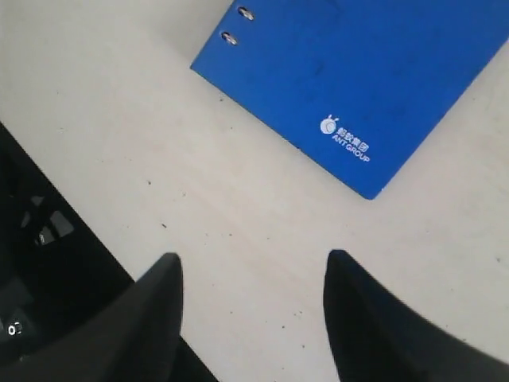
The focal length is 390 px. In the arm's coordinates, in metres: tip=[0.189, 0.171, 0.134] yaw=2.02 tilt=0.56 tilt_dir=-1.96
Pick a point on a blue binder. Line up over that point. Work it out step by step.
Blue binder: pixel (354, 79)
Where the gripper would land: (334, 235)
Offset right in the image ~ 0.014 m
Offset up in the image ~ 0.098 m
Image right, in the arm's axes = (cos(yaw), sin(yaw)) = (cos(2.02), sin(2.02)) = (-0.434, 0.901)
Image up, in the arm's axes = (-sin(yaw), cos(yaw)) = (-0.901, -0.434)
Move = offset right * image right + offset up * image up = 0.014 * (-0.434, 0.901) + 0.098 * (-0.901, -0.434) = (-0.094, -0.030) m
Goal = tip + move = (0.189, 0.171) + (-0.094, -0.030) = (0.095, 0.141) m
Distance to move = sqrt((-0.094)**2 + (-0.030)**2) = 0.099 m
Lined up before moving (within 0.02 m)? 0.099 >= 0.02, so no
